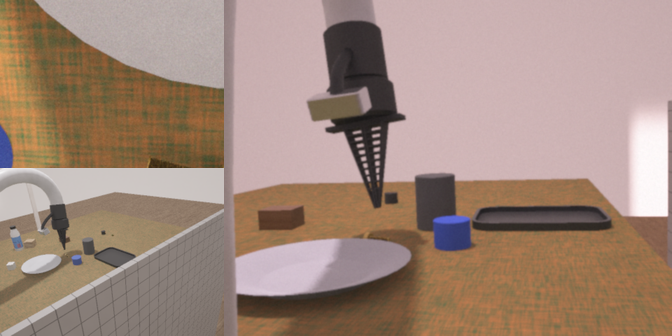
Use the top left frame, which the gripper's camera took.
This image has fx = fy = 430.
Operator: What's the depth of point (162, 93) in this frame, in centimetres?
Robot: 16 cm
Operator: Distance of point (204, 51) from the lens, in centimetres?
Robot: 14 cm
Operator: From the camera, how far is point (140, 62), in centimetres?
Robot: 14 cm
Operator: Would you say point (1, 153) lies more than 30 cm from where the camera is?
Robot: no
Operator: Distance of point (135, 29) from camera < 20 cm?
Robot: yes
